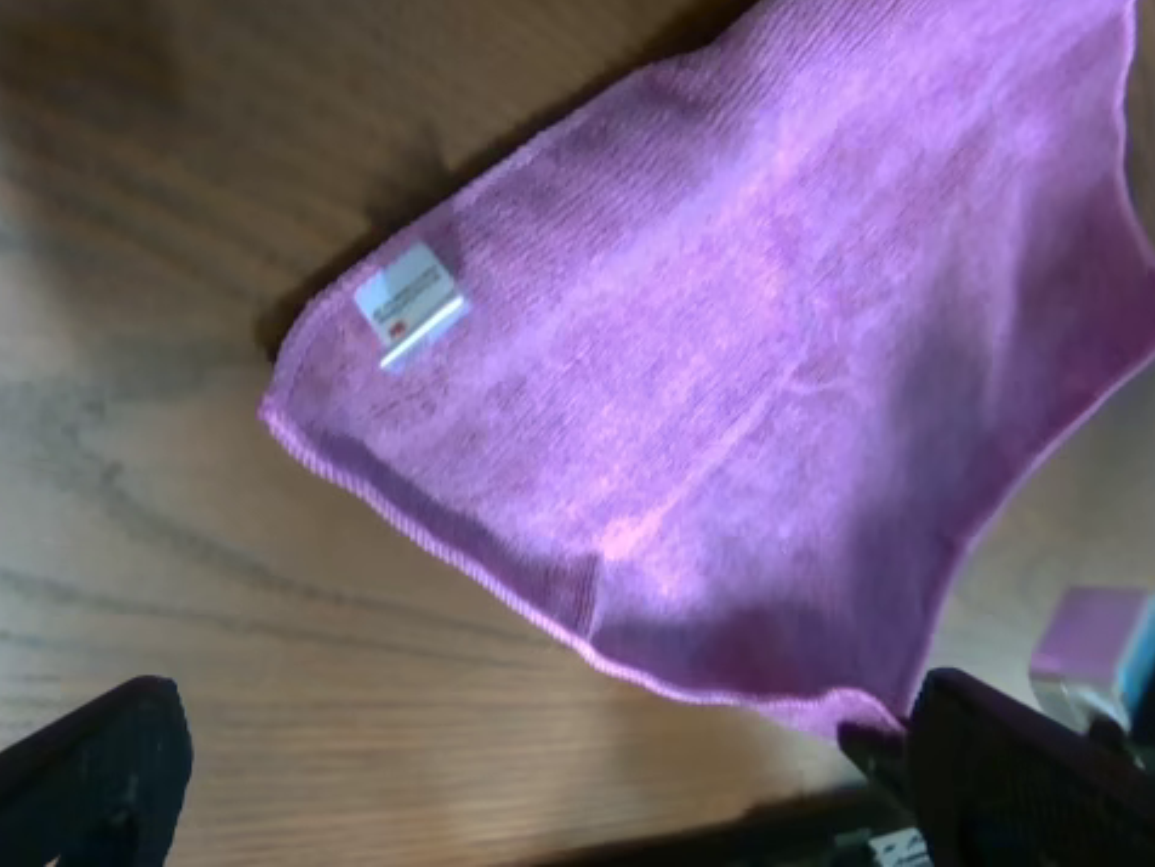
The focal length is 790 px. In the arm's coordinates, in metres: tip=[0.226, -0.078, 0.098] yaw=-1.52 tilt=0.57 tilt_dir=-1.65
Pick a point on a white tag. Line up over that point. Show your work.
White tag: at (411, 304)
Going straight down, the gripper lands at: (268, 373)
Offset right in the picture ≈ 0.034 m
Offset up in the picture ≈ 0.010 m
Picture right, in the arm's axes = (cos(yaw), sin(yaw)) = (cos(-1.52), sin(-1.52)) = (0.051, -0.999)
Picture up, in the arm's axes = (-sin(yaw), cos(yaw)) = (0.999, 0.051)
Move = offset right × picture right + offset up × picture up = 0.034 × (0.051, -0.999) + 0.010 × (0.999, 0.051) = (0.012, -0.033) m
New position = tip + move = (0.226, -0.078) + (0.012, -0.033) = (0.238, -0.111) m
Distance to move = √(0.012² + (-0.033)²) = 0.035 m
Lined up before moving (within 0.02 m)? 0.035 ≥ 0.02, so no
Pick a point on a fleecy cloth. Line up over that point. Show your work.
Fleecy cloth: at (814, 280)
Going straight down, the gripper lands at: (268, 373)
Offset right in the picture ≈ 0.165 m
Offset up in the picture ≈ -0.004 m
Picture right, in the arm's axes = (cos(yaw), sin(yaw)) = (cos(-1.52), sin(-1.52)) = (0.051, -0.999)
Picture up, in the arm's axes = (-sin(yaw), cos(yaw)) = (0.999, 0.051)
Move = offset right × picture right + offset up × picture up = 0.165 × (0.051, -0.999) + (-0.004) × (0.999, 0.051) = (0.004, -0.165) m
New position = tip + move = (0.226, -0.078) + (0.004, -0.165) = (0.230, -0.243) m
Distance to move = √(0.004² + (-0.165)²) = 0.165 m
Lined up before moving (within 0.02 m)? 0.165 ≥ 0.02, so no
